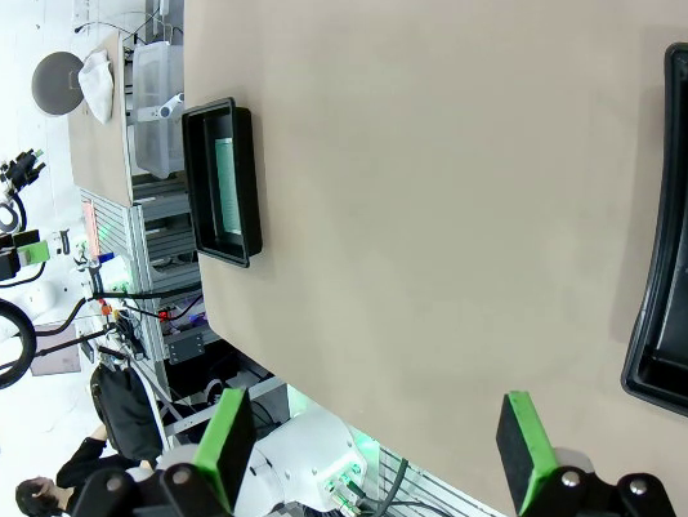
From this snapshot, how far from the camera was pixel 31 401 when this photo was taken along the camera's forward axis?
2.371 meters

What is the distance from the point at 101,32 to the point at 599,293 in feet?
10.815

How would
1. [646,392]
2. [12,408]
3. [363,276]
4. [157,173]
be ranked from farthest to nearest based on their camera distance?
1. [12,408]
2. [157,173]
3. [363,276]
4. [646,392]

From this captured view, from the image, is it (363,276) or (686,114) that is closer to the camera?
(686,114)

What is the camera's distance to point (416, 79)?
320mm

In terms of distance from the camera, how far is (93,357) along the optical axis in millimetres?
2380

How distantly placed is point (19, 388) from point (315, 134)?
2921mm

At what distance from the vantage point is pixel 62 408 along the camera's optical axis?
2.514m

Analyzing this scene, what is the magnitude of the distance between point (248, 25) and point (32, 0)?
9.659 ft

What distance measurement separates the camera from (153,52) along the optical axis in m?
1.644

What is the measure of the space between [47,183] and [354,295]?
289.9cm

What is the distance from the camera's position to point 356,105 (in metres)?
0.372

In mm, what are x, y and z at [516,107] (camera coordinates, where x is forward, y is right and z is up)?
(268, 108, 97)

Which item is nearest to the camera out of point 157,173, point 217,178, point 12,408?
point 217,178

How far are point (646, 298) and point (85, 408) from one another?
3.208 metres

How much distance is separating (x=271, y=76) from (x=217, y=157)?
15.8cm

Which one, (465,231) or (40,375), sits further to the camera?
(40,375)

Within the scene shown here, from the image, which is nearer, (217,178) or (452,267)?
(452,267)

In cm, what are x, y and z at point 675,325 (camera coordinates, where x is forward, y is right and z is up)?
(21.5, 19.0, -3.7)

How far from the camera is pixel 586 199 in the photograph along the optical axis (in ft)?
0.814

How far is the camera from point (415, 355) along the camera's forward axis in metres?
0.387

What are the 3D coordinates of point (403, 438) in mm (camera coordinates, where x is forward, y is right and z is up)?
(423, 57, -175)

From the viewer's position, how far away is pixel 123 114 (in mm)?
1300
